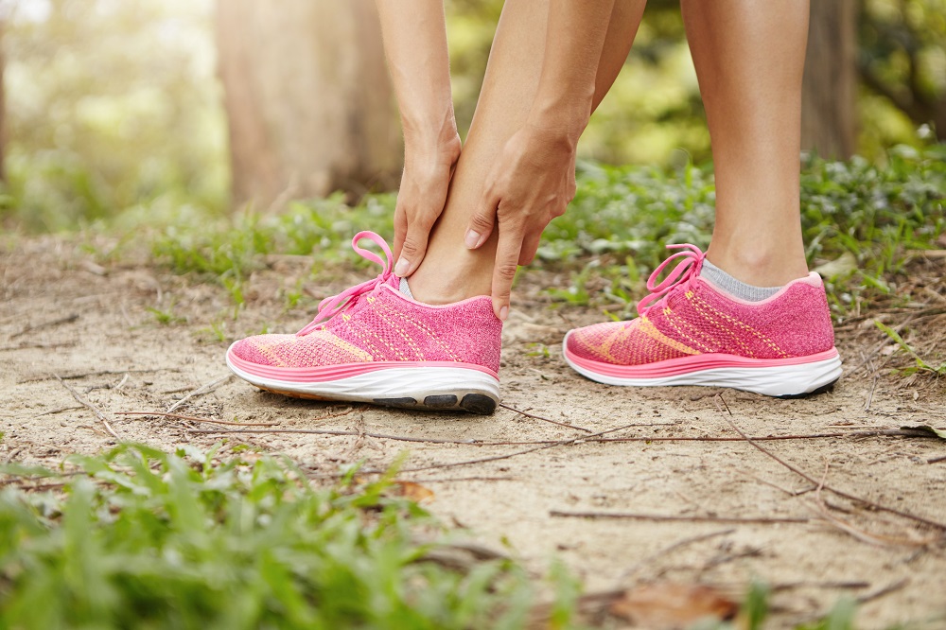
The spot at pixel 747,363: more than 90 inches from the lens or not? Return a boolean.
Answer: False
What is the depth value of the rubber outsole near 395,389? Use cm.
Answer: About 108.4 centimeters.
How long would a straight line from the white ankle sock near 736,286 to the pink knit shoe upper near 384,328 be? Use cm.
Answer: Around 35.8 centimeters.
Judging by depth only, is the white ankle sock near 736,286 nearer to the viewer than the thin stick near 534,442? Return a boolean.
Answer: False
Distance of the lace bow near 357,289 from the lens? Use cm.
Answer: 115.9 centimeters from the camera.
